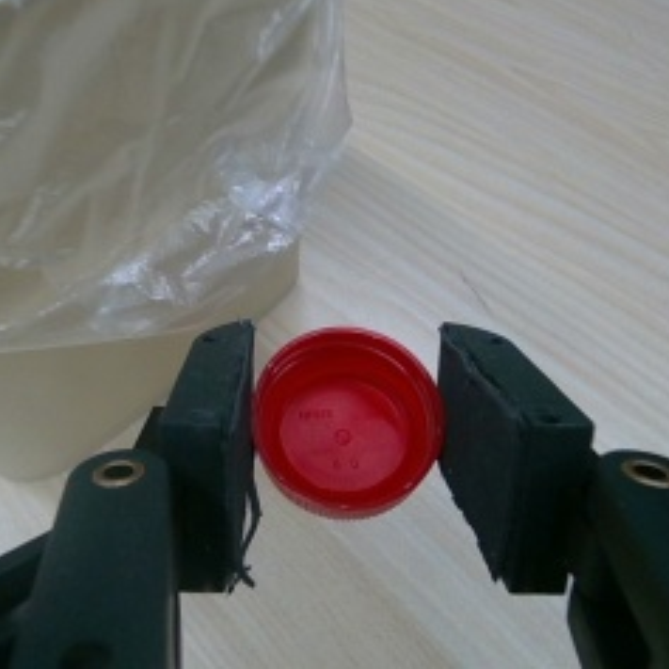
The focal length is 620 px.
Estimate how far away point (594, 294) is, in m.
0.238
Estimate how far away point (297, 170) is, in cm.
15.8
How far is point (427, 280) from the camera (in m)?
0.244
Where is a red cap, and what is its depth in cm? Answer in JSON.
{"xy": [345, 407], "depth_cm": 9.9}
